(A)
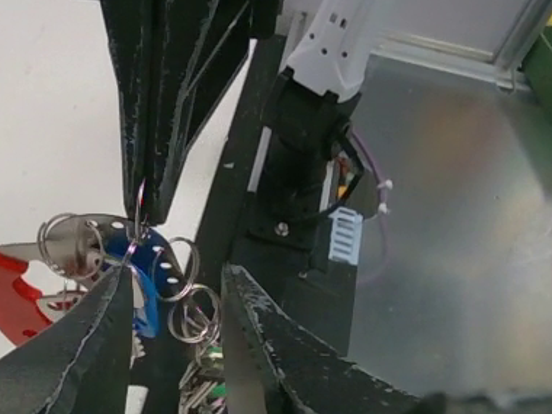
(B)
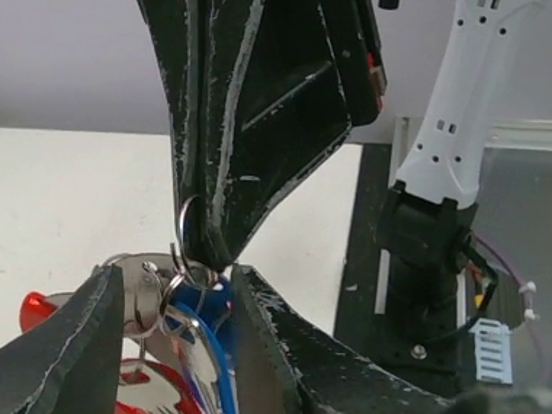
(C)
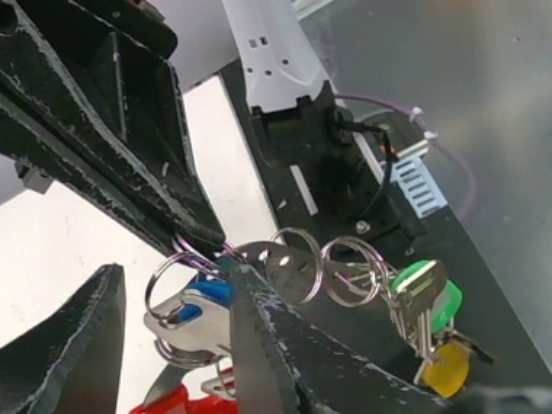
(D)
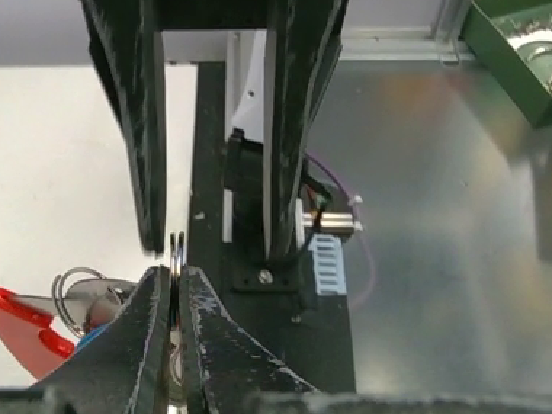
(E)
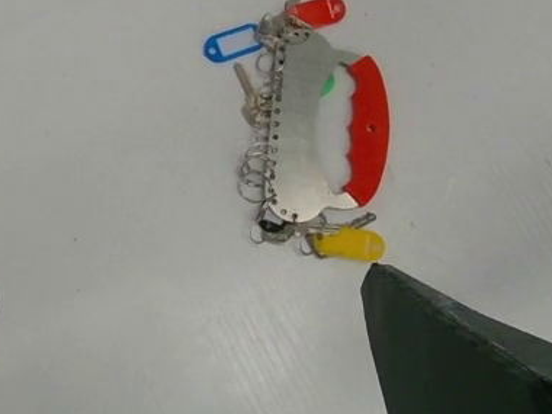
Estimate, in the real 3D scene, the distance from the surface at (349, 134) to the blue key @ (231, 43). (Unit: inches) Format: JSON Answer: {"result_in": 4.5}
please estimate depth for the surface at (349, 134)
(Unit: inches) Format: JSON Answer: {"result_in": 18.7}
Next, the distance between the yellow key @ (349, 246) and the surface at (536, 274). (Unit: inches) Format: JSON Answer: {"result_in": 5.2}
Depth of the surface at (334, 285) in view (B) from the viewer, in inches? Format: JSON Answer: {"result_in": 27.9}
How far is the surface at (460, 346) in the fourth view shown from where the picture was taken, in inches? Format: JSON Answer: {"result_in": 25.3}
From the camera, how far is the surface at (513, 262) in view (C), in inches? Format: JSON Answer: {"result_in": 23.5}
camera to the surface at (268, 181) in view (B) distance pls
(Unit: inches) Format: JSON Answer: {"result_in": 7.2}
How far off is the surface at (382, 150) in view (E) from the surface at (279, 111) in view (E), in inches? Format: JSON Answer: {"result_in": 3.1}
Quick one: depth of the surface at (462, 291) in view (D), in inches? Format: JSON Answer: {"result_in": 26.7}
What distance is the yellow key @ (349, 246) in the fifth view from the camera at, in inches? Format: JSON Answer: {"result_in": 17.5}
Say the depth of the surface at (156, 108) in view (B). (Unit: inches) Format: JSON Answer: {"result_in": 38.0}
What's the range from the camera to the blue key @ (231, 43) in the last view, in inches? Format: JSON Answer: {"result_in": 19.0}
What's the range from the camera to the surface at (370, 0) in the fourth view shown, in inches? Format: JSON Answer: {"result_in": 33.2}
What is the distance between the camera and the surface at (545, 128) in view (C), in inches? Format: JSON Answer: {"result_in": 25.5}
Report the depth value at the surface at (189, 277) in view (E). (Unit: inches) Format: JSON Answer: {"result_in": 16.9}
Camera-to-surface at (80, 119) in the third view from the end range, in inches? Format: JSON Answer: {"result_in": 6.2}
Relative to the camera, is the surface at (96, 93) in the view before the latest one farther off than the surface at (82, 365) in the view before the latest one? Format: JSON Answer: {"result": true}
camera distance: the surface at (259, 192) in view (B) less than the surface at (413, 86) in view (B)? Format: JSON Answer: {"result": true}
